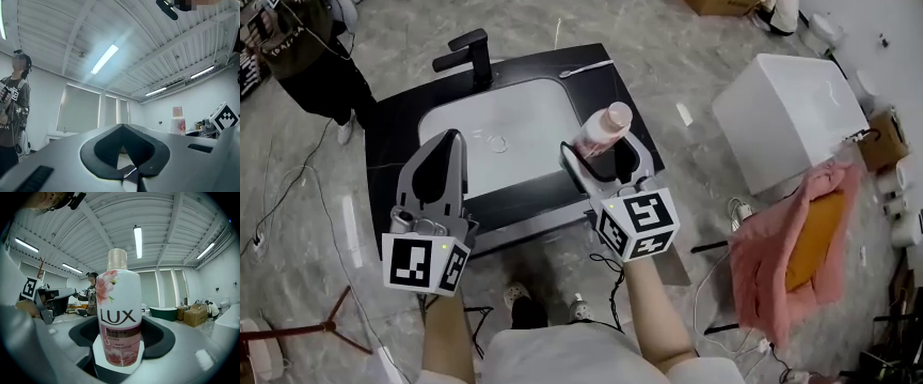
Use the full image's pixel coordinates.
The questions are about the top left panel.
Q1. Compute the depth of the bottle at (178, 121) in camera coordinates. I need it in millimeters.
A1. roughly 175 millimeters

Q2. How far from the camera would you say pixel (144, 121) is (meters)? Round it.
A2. roughly 4.99 meters

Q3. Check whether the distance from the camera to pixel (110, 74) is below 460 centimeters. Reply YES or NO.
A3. YES

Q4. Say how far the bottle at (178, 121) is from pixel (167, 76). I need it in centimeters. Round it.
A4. roughly 349 centimeters

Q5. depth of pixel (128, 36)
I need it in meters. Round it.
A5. roughly 1.37 meters

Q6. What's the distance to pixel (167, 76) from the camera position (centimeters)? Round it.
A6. roughly 291 centimeters

